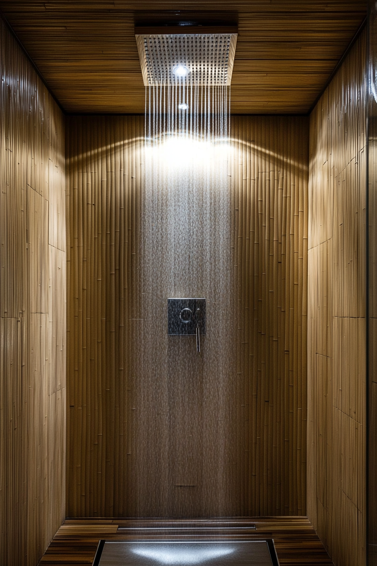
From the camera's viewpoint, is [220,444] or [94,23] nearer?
[94,23]

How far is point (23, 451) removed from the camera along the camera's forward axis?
2.63m

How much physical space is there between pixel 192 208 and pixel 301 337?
119 centimetres

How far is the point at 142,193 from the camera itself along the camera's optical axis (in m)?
3.59

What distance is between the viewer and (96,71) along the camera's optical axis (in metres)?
2.96

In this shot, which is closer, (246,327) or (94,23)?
(94,23)

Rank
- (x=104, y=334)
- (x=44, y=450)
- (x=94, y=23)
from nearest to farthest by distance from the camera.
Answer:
(x=94, y=23) < (x=44, y=450) < (x=104, y=334)

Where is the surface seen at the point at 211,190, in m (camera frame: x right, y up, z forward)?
(0.16, 0.65, 3.56)

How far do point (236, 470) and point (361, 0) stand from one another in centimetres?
288

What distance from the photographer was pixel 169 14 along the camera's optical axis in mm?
2408

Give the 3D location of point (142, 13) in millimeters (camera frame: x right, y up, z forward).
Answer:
(-220, 1271, 2393)

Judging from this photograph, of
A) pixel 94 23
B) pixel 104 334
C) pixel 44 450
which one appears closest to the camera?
pixel 94 23

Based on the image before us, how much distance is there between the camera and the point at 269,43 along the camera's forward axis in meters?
2.64

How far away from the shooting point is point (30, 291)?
2.77 m

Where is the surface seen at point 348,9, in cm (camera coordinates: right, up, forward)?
(73, 125, 232)

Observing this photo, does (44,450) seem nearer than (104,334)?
Yes

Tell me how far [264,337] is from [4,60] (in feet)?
7.59

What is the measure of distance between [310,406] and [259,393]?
1.16 feet

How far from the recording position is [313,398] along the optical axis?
3.38m

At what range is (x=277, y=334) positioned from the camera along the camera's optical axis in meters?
3.56

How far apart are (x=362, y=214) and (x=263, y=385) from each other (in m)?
1.54

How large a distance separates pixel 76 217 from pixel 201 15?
1.66m

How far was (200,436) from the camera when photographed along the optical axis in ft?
11.5
